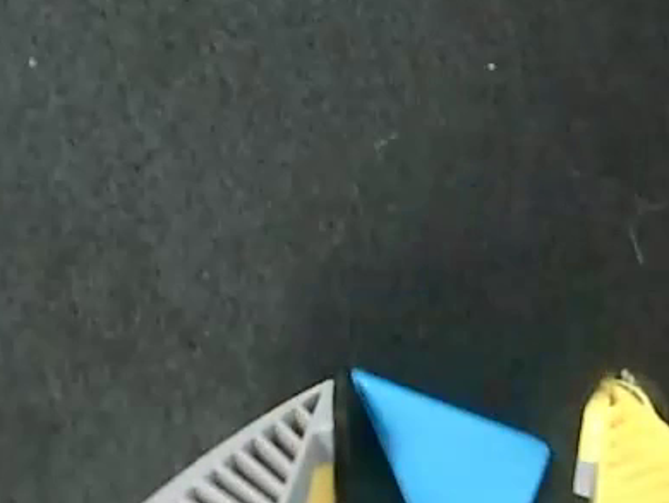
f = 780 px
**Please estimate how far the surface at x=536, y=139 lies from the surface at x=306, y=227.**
4.0 cm

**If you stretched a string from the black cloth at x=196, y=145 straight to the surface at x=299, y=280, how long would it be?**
2.7 cm

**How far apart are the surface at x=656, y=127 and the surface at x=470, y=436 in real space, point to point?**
5.8 cm

